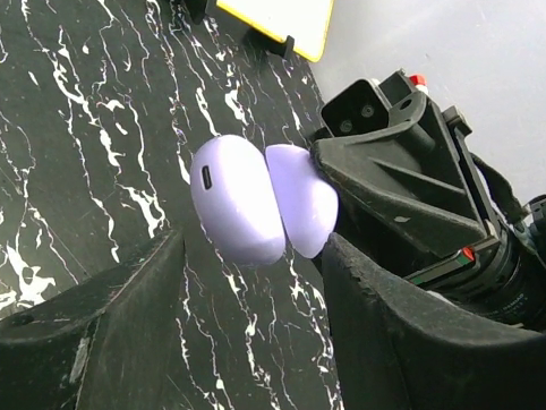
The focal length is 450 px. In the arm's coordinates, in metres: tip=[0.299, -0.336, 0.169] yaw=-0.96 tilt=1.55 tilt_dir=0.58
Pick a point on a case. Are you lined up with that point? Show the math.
Case: pixel (239, 199)
Spot straight below the gripper: (250, 244)
Gap right in the picture ≈ -0.014 m
Gap up in the picture ≈ 0.006 m
Picture right, in the arm's axes = (cos(yaw), sin(yaw)) = (cos(-0.96), sin(-0.96)) = (0.574, -0.819)
Picture up, in the arm's axes = (-sin(yaw), cos(yaw)) = (0.819, 0.574)
Move = gap right × picture right + gap up × picture up = -0.014 × (0.574, -0.819) + 0.006 × (0.819, 0.574) = (-0.003, 0.015) m
New position = tip + move = (0.299, -0.336) + (-0.003, 0.015) = (0.296, -0.321) m
Distance to move = √((-0.003)² + 0.015²) = 0.015 m
Lined up (within 0.02 m)? 0.015 < 0.02, so yes
